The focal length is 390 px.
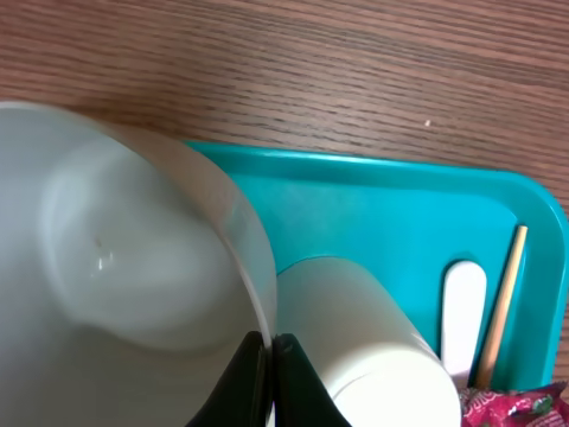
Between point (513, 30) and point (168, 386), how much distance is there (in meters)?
0.24

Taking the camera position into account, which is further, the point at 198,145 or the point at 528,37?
the point at 528,37

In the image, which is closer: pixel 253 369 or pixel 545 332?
pixel 253 369

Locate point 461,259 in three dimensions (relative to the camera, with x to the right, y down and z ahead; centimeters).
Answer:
(9.7, 2.5, 21.5)

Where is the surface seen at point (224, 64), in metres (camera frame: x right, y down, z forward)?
(-0.030, -0.074, 0.191)

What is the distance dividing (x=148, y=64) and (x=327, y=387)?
0.16 meters

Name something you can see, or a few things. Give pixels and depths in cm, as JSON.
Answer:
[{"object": "white bowl", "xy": [94, 248], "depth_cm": 13.8}]

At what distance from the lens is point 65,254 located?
137 mm

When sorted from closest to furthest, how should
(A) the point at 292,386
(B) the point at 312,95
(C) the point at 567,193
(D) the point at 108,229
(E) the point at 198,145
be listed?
(A) the point at 292,386
(D) the point at 108,229
(E) the point at 198,145
(B) the point at 312,95
(C) the point at 567,193

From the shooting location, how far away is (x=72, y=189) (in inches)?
5.24

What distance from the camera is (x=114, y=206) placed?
0.14 metres

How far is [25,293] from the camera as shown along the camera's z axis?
12.8 cm

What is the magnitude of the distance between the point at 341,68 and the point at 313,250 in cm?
9.5

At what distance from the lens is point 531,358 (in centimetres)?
21.6

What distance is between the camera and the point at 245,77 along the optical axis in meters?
0.19

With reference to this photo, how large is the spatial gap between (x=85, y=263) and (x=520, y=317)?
22.6 cm

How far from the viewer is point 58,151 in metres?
0.12

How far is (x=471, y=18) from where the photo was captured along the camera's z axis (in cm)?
20.4
